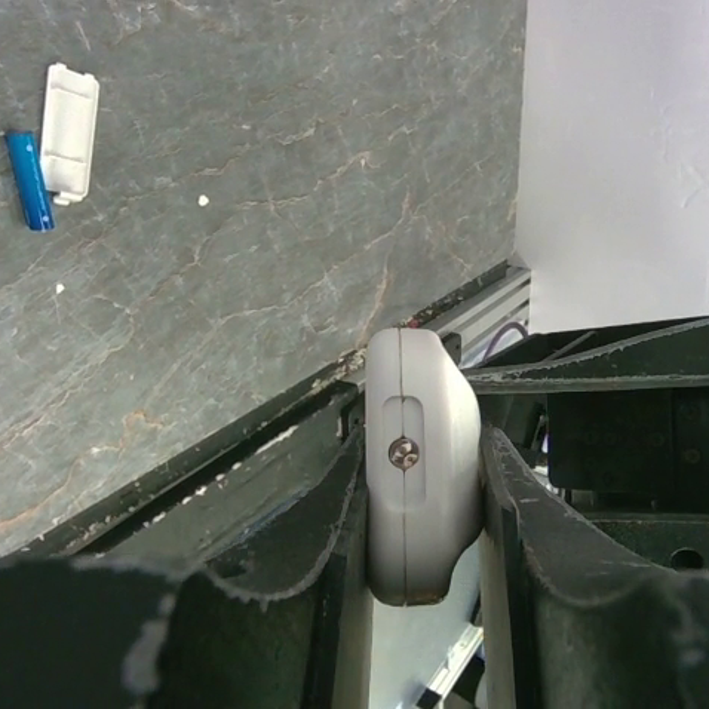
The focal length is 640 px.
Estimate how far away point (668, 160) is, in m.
0.707
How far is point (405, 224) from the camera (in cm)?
57.0
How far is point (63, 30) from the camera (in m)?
0.286
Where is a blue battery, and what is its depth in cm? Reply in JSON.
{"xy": [24, 152], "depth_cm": 27.7}
